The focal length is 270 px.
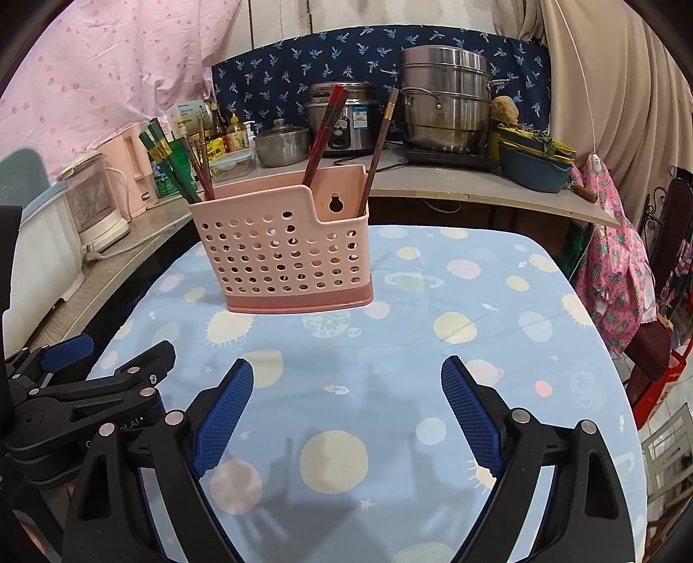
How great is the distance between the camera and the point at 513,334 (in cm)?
24.9

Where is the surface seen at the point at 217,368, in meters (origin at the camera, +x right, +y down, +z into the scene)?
(-0.137, 0.081, 0.250)

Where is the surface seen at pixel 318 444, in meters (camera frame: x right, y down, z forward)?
(-0.023, 0.122, 0.187)

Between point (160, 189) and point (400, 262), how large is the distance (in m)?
0.710

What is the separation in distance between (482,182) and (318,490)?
2.241ft

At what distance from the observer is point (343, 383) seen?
0.757 feet

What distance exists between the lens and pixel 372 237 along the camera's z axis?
433 millimetres

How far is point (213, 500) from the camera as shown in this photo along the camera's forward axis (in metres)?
0.145

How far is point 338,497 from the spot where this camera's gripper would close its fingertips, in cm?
11.5

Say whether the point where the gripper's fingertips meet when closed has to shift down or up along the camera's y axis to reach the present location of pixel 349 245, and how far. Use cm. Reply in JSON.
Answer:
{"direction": "up", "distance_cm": 8.3}

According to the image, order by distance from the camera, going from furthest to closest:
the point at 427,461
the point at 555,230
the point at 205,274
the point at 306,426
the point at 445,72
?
the point at 555,230 > the point at 445,72 > the point at 205,274 > the point at 306,426 > the point at 427,461

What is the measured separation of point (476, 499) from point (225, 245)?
1.074ft

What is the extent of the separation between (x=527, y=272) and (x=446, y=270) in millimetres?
131

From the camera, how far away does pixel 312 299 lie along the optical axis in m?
0.302

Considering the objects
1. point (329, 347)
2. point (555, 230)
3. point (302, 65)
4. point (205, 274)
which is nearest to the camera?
point (329, 347)

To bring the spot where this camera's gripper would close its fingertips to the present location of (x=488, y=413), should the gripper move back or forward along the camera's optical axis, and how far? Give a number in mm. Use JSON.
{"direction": "back", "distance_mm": 59}

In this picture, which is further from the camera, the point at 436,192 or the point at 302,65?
the point at 302,65

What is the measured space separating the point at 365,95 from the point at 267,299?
0.746m

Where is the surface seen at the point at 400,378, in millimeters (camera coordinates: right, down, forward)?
(47, 78, 229)

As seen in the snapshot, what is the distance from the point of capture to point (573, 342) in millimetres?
224

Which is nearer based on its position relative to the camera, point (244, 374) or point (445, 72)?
point (244, 374)

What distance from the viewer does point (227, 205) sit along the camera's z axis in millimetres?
230

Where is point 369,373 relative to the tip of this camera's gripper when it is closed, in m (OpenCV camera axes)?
(0.018, 0.038, 0.108)

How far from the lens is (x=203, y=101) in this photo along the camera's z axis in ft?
2.824

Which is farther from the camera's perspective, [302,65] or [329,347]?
[302,65]

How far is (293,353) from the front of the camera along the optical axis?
262 mm

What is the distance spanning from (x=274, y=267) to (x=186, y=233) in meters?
0.408
